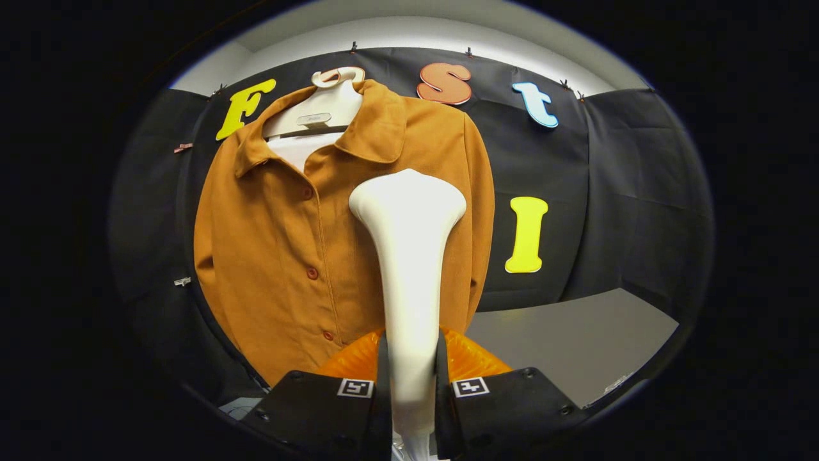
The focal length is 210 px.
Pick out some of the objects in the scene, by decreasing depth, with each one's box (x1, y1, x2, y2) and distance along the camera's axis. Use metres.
1. yellow letter: [505, 197, 548, 273], 0.642 m
2. orange button jacket: [194, 79, 495, 386], 0.203 m
3. white clothes hanger: [262, 67, 364, 140], 0.196 m

